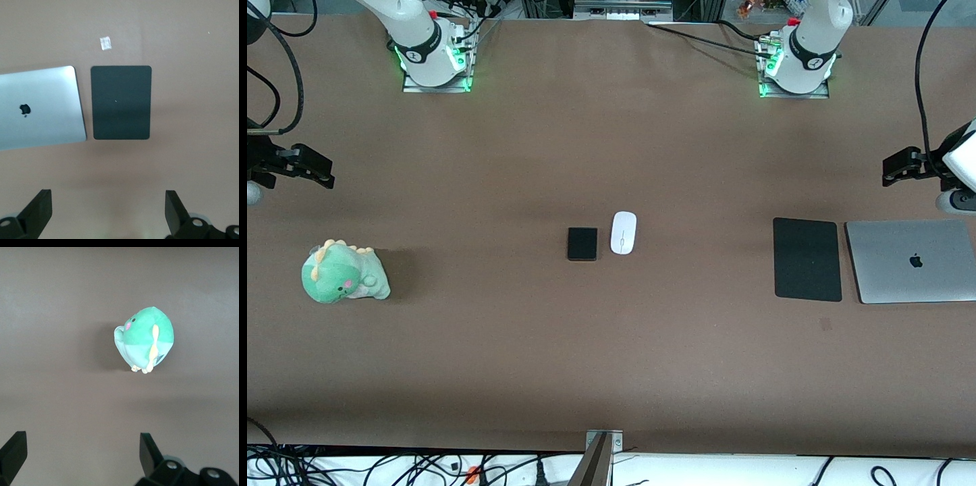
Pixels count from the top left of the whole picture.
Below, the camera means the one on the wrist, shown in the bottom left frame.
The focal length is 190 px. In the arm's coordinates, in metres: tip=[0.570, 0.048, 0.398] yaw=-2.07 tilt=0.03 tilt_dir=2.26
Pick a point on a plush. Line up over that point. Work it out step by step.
Plush: at (145, 340)
Where the gripper would land: (94, 368)
Gap right in the picture ≈ 0.104 m
Gap up in the picture ≈ 0.078 m
Picture right, in the arm's axes = (cos(yaw), sin(yaw)) = (cos(-2.07), sin(-2.07)) = (-0.479, -0.878)
Picture up, in the arm's axes = (-sin(yaw), cos(yaw)) = (0.878, -0.479)
Move = gap right × picture right + gap up × picture up = 0.104 × (-0.479, -0.878) + 0.078 × (0.878, -0.479) = (0.019, -0.129) m
Goal = tip + move = (0.570, 0.048) + (0.019, -0.129) = (0.589, -0.081) m
Length of the move = √(0.019² + (-0.129)²) = 0.130 m
Lined up to begin with (within 0.02 m)? 0.130 ≥ 0.02, so no
